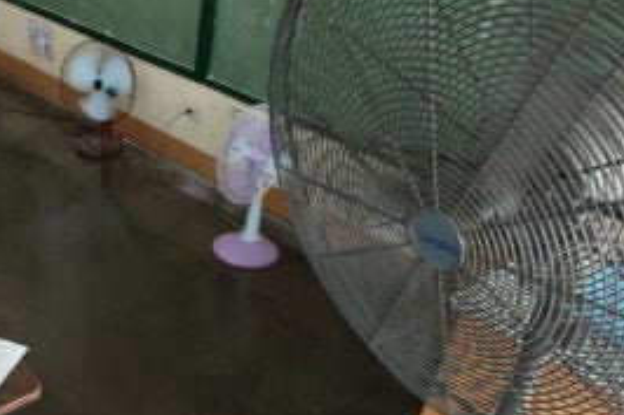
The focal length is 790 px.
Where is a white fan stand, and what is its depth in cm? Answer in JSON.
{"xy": [247, 188], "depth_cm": 249.9}
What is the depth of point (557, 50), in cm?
61.8
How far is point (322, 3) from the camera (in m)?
0.801
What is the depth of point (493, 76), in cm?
66.7
